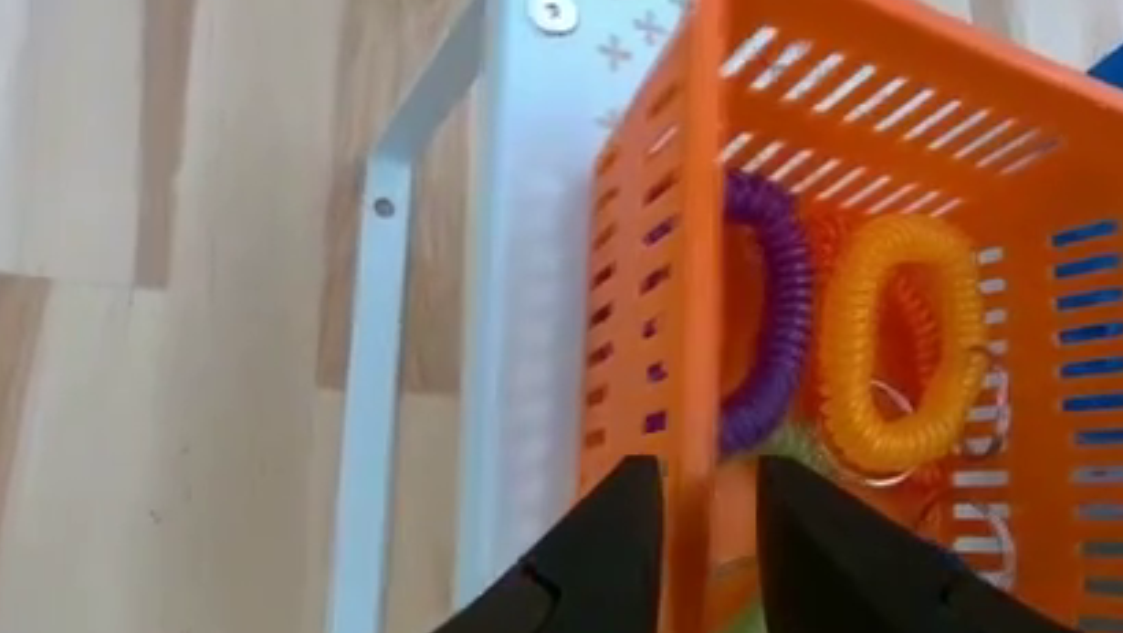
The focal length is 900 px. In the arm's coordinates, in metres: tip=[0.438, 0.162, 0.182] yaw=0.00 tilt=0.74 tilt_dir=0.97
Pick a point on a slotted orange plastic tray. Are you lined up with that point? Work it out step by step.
Slotted orange plastic tray: at (899, 390)
Where the gripper would land if lowered straight down: (707, 489)
Offset right in the image ≈ 0.072 m
Offset up in the image ≈ 0.024 m
Image right, in the arm's axes = (cos(yaw), sin(yaw)) = (cos(0.00), sin(0.00)) = (1.000, 0.000)
Image up, in the arm's axes = (-sin(yaw), cos(yaw)) = (0.000, 1.000)
Move = offset right * image right + offset up * image up = 0.072 * (1.000, 0.000) + 0.024 * (0.000, 1.000) = (0.072, 0.024) m
Goal = tip + move = (0.438, 0.162) + (0.072, 0.024) = (0.510, 0.186) m
Distance to move = sqrt(0.072^2 + 0.024^2) = 0.076 m
Lined up (within 0.02 m)? 0.076 >= 0.02, so no
